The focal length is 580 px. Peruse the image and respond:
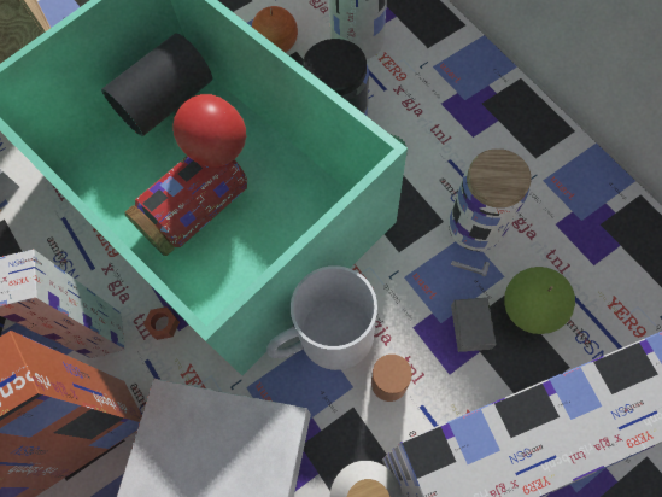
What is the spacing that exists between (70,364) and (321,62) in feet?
1.405

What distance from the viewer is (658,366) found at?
0.362 metres

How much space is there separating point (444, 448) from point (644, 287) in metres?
0.444

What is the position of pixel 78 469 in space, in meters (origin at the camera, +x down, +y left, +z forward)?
(0.236, 0.269, 0.618)

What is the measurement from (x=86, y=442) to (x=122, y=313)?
0.164m

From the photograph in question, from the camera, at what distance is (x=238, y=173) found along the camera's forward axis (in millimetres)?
678

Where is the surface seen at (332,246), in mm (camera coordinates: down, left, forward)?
(-2, -1, 583)

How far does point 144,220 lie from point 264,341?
19.1 cm

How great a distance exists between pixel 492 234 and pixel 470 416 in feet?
1.069

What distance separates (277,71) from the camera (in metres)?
0.630

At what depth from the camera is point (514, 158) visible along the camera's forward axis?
1.945ft

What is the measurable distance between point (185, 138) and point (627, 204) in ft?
1.754

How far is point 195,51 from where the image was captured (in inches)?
27.46

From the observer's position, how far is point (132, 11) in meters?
0.683

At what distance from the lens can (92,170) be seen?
756mm

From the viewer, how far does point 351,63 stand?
0.686m

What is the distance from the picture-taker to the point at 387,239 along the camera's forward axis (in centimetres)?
70.5

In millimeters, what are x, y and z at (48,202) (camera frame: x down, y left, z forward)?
(-59, 360, 744)
